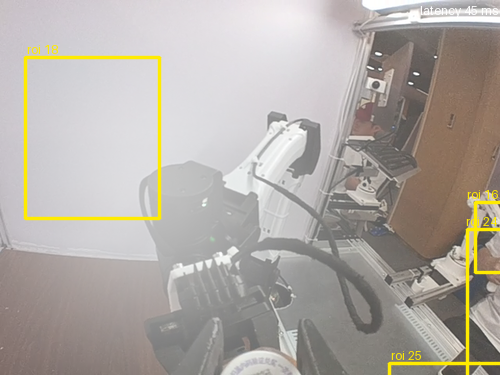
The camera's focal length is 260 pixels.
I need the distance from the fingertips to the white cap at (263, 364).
roughly 1.6 cm
